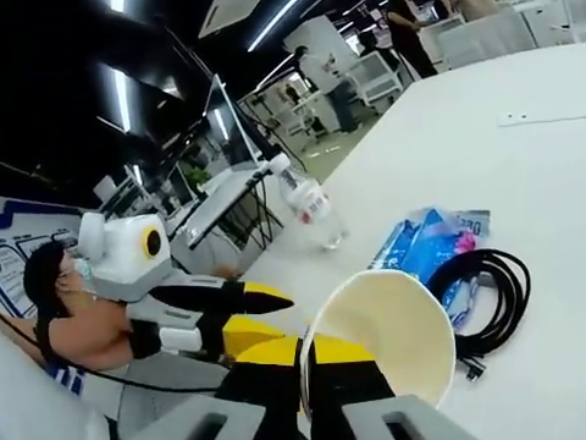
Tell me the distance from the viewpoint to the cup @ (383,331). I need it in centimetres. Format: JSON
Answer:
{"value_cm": 11.9}
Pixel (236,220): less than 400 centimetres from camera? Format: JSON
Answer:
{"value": true}
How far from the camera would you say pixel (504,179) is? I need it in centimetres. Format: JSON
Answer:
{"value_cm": 27.5}
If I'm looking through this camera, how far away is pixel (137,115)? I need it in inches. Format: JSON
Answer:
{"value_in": 144.9}
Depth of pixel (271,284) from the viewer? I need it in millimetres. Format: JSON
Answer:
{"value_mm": 480}
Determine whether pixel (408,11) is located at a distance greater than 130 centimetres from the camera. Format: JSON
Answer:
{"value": true}
